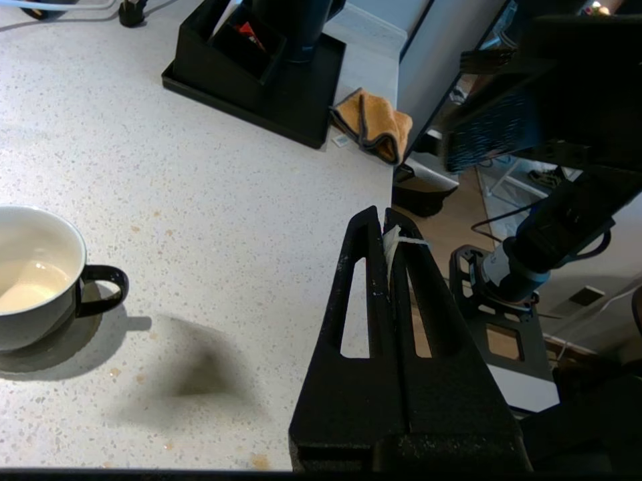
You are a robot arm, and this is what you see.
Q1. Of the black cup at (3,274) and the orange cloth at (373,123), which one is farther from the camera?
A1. The orange cloth.

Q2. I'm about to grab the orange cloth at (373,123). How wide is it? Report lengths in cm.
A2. 13.8 centimeters.

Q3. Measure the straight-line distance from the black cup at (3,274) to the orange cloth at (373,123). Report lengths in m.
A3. 0.527 meters.

